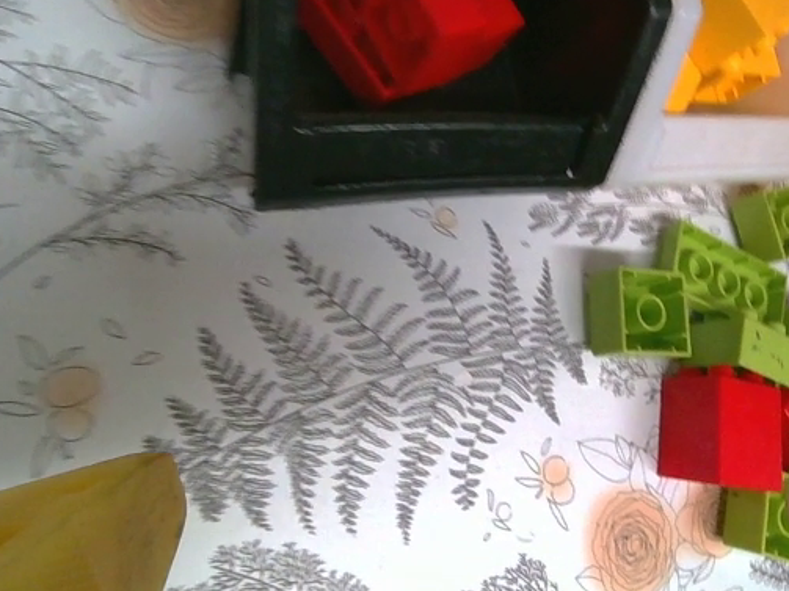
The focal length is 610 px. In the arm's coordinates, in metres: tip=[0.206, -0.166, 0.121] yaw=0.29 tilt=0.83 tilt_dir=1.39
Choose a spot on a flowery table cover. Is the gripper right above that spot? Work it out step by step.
Flowery table cover: pixel (358, 378)
Where the gripper would land: (326, 450)
Error right in the picture: about 0.008 m
Error up in the picture: about 0.021 m
Picture right, in the arm's axes = (cos(yaw), sin(yaw)) = (cos(0.29), sin(0.29)) = (0.958, 0.286)
Picture up, in the arm's axes = (-sin(yaw), cos(yaw)) = (-0.286, 0.958)
Move = error right * picture right + error up * picture up = 0.008 * (0.958, 0.286) + 0.021 * (-0.286, 0.958) = (0.002, 0.022) m
Goal = tip + move = (0.206, -0.166) + (0.002, 0.022) = (0.208, -0.144) m
Distance to move = sqrt(0.002^2 + 0.022^2) = 0.022 m
Lined up (within 0.02 m)? 0.022 >= 0.02, so no
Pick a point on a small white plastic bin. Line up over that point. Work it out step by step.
Small white plastic bin: pixel (750, 143)
Where the gripper would land: (326, 450)
Error right in the picture: about 0.153 m
Error up in the picture: about 0.113 m
Picture right, in the arm's axes = (cos(yaw), sin(yaw)) = (cos(0.29), sin(0.29)) = (0.958, 0.286)
Picture up, in the arm's axes = (-sin(yaw), cos(yaw)) = (-0.286, 0.958)
Move = error right * picture right + error up * picture up = 0.153 * (0.958, 0.286) + 0.113 * (-0.286, 0.958) = (0.114, 0.152) m
Goal = tip + move = (0.206, -0.166) + (0.114, 0.152) = (0.320, -0.014) m
Distance to move = sqrt(0.114^2 + 0.152^2) = 0.190 m
Already lined up (within 0.02 m)? 0.190 >= 0.02, so no
